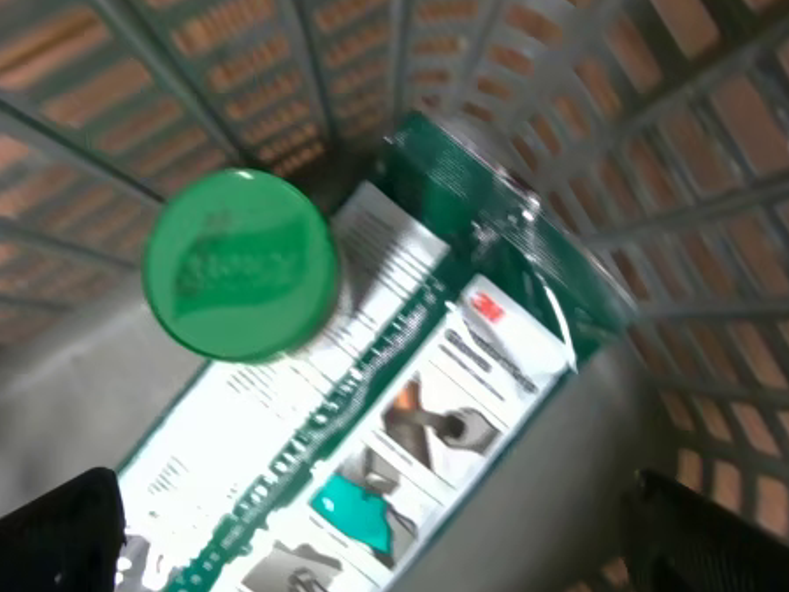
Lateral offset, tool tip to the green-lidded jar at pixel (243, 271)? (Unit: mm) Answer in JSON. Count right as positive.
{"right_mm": -42}

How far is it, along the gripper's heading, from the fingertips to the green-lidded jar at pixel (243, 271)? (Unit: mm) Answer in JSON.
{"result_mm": 105}

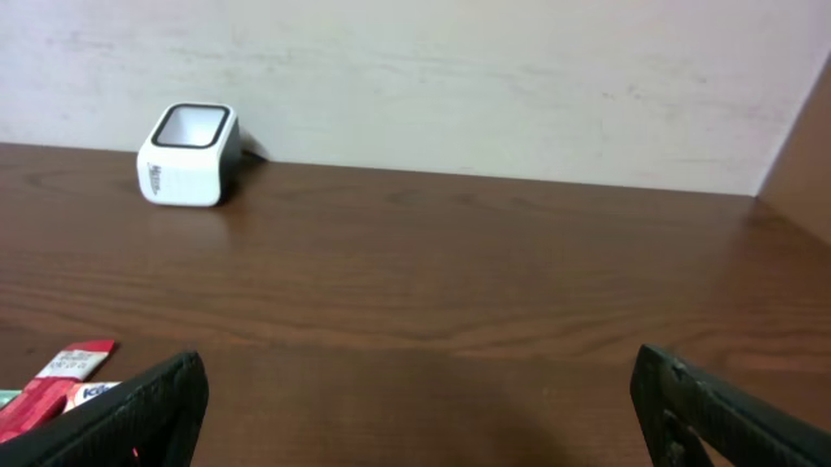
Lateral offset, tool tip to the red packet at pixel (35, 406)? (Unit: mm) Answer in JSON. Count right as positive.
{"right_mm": -223}

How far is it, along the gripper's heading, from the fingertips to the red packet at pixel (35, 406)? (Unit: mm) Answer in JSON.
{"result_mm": 108}

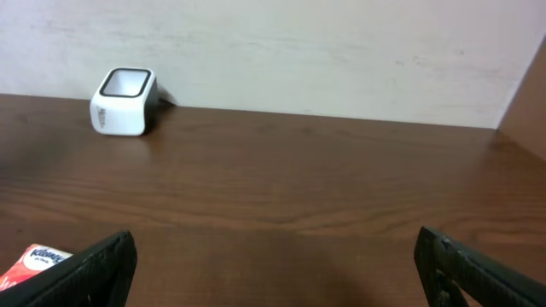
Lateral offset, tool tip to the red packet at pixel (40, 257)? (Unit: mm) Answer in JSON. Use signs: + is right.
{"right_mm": -196}

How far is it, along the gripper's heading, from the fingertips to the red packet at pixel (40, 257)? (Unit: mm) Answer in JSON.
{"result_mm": 102}

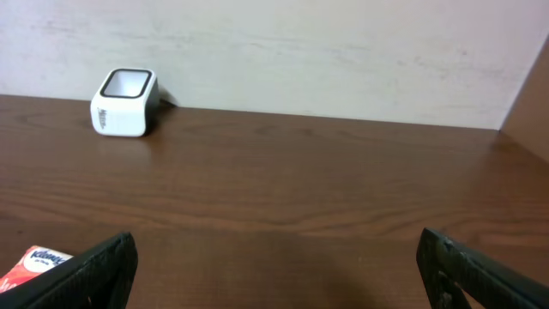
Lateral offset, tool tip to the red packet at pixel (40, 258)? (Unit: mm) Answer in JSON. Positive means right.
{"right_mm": -197}

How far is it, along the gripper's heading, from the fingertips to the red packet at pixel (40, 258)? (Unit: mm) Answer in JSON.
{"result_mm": 102}

